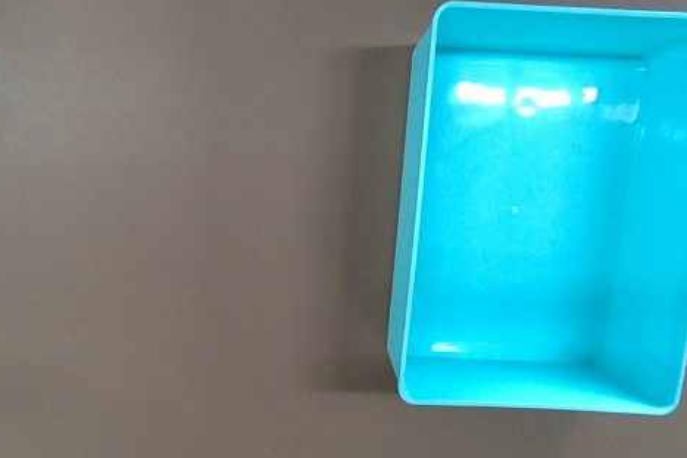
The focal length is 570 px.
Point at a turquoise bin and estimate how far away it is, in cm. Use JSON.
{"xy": [567, 137], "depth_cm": 53.7}
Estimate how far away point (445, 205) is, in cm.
55.0
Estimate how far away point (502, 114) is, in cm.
53.4
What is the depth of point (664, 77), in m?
0.50
